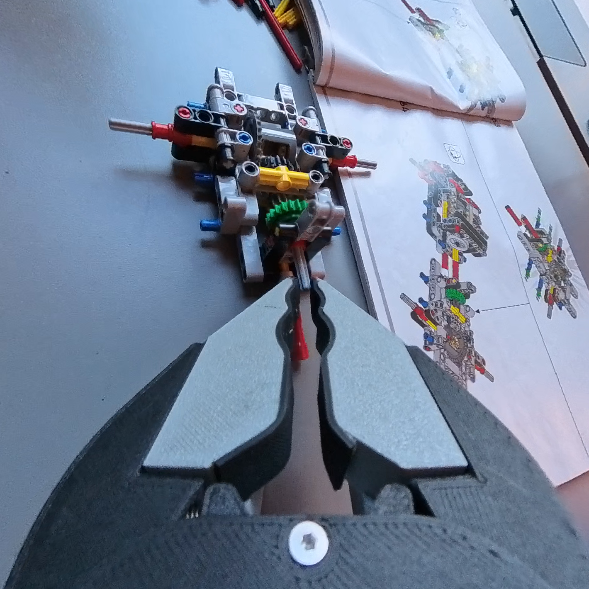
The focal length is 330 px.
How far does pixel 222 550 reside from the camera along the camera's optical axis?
47 mm

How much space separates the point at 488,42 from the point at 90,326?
37.2 cm

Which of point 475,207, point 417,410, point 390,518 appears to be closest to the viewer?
point 390,518

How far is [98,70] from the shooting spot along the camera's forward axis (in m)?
0.17

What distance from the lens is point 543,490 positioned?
0.06 metres

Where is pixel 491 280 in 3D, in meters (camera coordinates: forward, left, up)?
(0.213, -0.129, 0.007)

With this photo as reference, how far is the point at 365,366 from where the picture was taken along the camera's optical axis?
0.284ft

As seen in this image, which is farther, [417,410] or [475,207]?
[475,207]

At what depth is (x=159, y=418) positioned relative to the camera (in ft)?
0.24

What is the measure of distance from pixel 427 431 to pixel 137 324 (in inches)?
4.50

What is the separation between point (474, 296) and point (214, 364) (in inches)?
6.93

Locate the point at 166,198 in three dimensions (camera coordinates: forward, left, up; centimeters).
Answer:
(16.0, 5.8, 4.3)

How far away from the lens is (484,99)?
0.26 meters

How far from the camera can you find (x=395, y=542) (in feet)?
0.15

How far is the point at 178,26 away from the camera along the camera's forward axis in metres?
0.20

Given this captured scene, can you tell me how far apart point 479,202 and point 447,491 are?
0.23 m

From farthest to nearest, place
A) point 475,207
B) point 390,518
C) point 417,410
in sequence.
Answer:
point 475,207
point 417,410
point 390,518

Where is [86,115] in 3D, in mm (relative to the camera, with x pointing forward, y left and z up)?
(160, 93, 79)

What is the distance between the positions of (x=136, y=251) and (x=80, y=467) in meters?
0.10

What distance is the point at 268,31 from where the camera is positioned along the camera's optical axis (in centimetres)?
22.4

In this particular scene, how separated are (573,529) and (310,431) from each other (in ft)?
0.34

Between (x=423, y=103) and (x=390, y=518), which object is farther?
(x=423, y=103)
